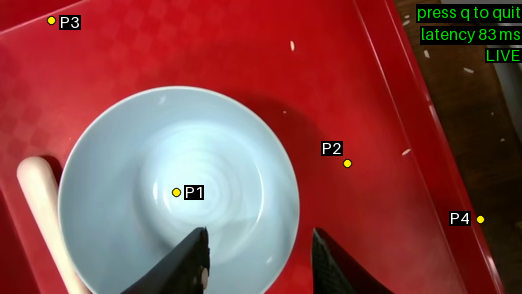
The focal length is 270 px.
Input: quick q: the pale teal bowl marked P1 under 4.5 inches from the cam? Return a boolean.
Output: False
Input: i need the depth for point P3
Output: About 6.9 inches.
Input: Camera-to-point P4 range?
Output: About 7.0 inches.
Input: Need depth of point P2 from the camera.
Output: About 7.0 inches.
